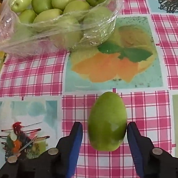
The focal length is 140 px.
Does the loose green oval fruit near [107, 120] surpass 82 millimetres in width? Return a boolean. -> False
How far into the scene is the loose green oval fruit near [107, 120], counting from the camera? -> I'd say 11.2 centimetres.
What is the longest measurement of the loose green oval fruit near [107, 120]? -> That's around 5.5 centimetres.
